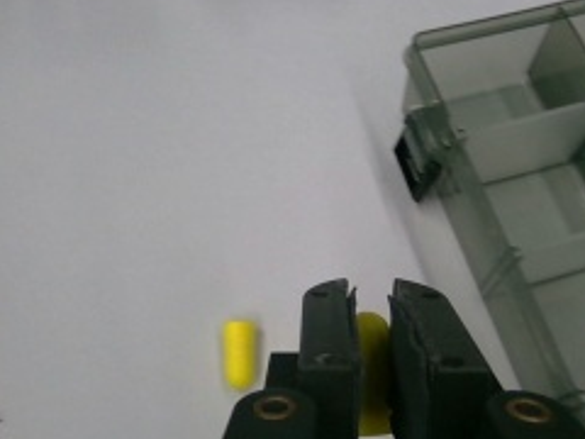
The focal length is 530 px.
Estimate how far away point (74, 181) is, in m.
0.23
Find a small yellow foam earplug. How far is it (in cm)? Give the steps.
Position in the image: (240, 328)
Opposite edges: (240, 320), (240, 389)
Size in pixels = 389 − 320 = 69 px
Physical size ≈ 2.5 cm
Distance = focal length × physical size ÷ size in pixels = 530 × 2.5 ÷ 69 = 19.2 cm
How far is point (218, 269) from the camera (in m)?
0.22
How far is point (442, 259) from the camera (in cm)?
21.8
